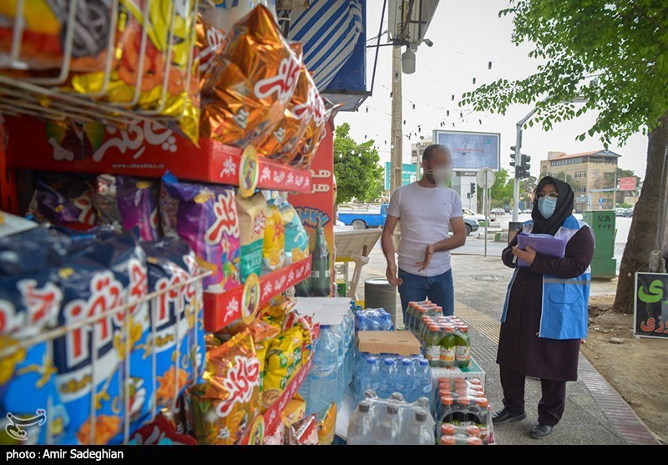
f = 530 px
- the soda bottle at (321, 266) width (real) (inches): 3
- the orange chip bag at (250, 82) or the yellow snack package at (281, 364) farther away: yellow snack package
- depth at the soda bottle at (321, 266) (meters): 2.22
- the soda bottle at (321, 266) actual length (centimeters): 30
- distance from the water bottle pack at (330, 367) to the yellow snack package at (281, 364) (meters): 0.44
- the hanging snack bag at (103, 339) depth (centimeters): 68
